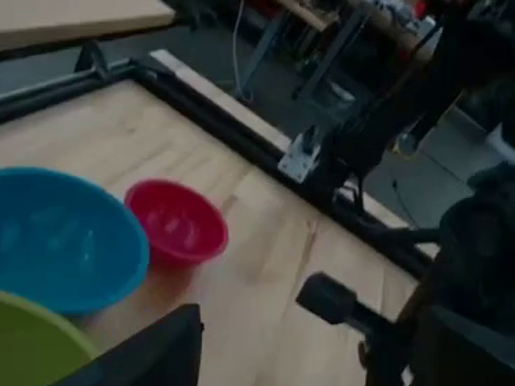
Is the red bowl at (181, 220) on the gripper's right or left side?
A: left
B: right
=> A
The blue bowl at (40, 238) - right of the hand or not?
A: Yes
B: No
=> B
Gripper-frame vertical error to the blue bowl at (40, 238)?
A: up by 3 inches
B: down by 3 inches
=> B
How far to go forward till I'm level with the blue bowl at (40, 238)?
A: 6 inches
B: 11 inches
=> B
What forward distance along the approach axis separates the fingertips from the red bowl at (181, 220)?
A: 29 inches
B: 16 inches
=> B
